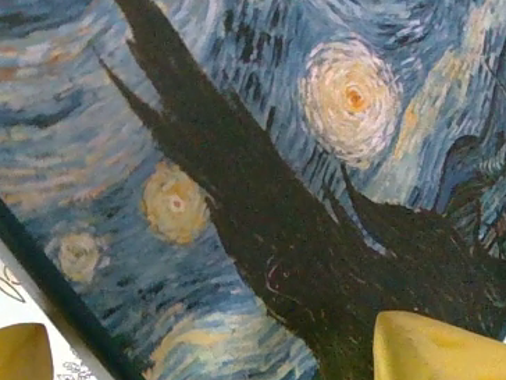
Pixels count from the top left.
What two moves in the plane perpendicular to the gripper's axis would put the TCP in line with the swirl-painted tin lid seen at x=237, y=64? 0.5 centimeters to the right, then 4.3 centimeters up.
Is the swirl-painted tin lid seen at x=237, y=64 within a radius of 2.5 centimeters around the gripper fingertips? No.
